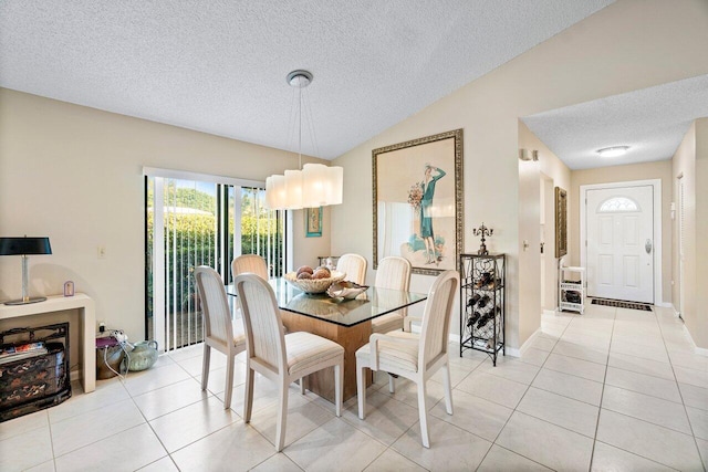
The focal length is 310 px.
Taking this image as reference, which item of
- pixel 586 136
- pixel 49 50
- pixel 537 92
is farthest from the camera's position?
pixel 586 136

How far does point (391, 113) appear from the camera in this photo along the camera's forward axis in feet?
12.5

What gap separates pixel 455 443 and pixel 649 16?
3.51 m

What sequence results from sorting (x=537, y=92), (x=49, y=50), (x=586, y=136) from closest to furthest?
(x=49, y=50) < (x=537, y=92) < (x=586, y=136)

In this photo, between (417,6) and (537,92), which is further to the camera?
(537,92)

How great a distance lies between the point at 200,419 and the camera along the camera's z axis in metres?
2.14

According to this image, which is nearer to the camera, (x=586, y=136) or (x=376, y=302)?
(x=376, y=302)

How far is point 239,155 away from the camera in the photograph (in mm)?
3928

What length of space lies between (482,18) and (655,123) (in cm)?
228

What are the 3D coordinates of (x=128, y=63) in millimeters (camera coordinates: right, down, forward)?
(-1720, -1319, 2377)

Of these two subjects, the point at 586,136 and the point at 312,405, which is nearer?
the point at 312,405

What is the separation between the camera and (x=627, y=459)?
1.74m

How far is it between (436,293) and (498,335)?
1962mm

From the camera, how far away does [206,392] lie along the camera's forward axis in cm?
251

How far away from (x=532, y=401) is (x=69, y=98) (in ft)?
14.8

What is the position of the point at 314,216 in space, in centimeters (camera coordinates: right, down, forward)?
(-61, -31, 482)

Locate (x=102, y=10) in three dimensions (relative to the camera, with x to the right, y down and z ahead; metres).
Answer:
(-1.56, -1.40, 1.93)

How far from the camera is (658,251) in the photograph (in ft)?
16.3

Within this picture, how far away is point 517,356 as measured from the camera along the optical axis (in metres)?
3.20

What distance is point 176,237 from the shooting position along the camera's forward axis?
3.35 m

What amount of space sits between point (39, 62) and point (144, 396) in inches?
103

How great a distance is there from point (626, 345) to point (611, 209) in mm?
2993

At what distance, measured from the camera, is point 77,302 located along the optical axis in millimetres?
2504
